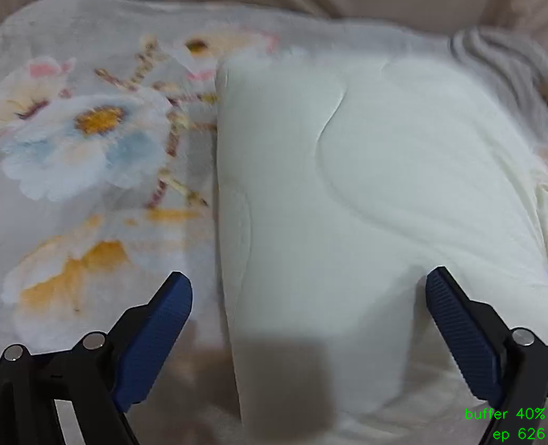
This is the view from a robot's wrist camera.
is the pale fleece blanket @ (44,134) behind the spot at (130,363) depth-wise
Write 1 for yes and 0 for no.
1

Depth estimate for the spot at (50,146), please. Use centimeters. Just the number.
30.2

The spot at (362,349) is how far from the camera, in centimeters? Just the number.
10.1

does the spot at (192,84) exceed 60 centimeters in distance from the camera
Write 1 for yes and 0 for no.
0

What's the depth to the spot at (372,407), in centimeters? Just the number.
9.5

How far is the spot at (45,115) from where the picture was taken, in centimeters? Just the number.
33.4

